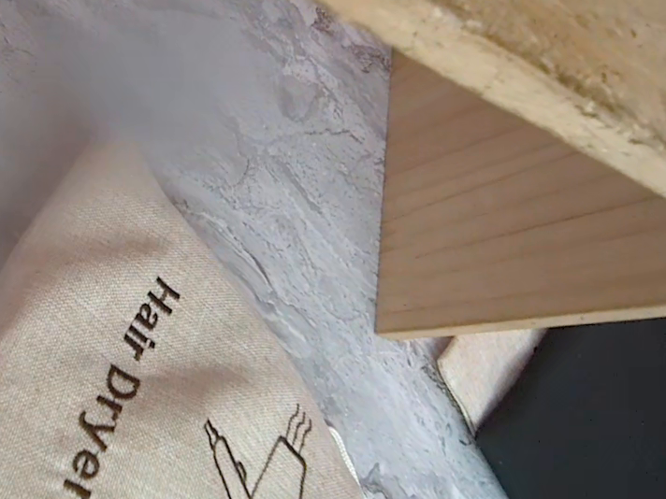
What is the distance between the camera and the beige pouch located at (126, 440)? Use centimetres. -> 21.4cm.
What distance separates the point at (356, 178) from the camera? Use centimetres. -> 42.6cm.
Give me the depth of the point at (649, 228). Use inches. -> 12.1in.
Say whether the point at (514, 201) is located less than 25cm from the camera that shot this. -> No.
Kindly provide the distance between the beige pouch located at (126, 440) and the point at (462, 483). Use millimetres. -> 273mm.
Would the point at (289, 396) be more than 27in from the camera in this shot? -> No.
